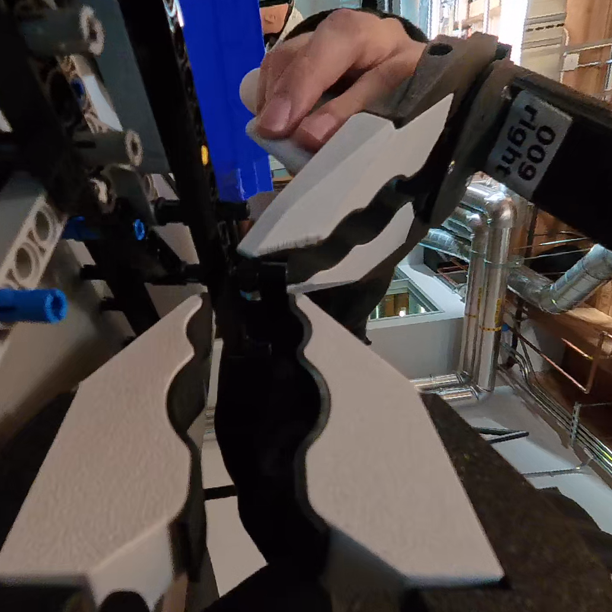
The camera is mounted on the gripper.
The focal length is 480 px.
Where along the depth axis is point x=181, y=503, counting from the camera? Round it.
I'd estimate 7 cm.
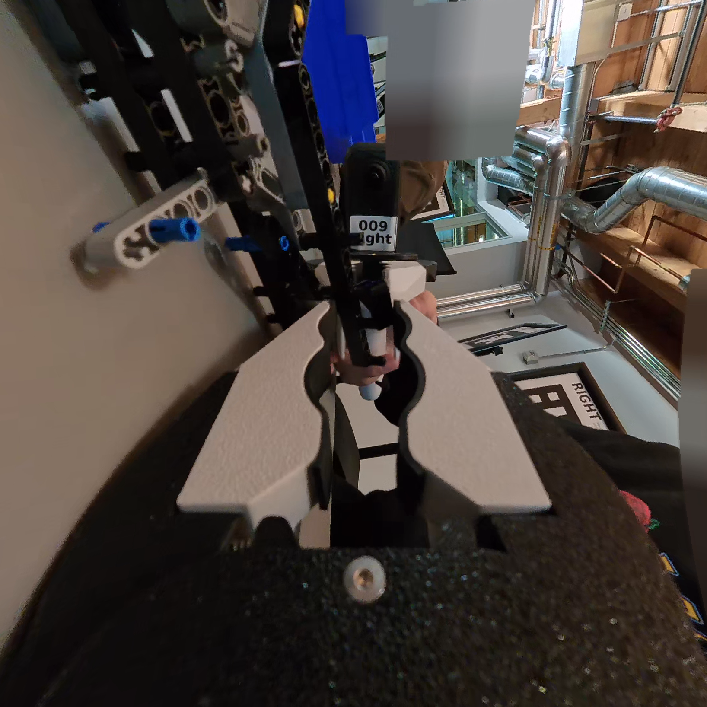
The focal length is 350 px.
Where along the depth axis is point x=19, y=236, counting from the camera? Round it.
I'd estimate 6 cm.
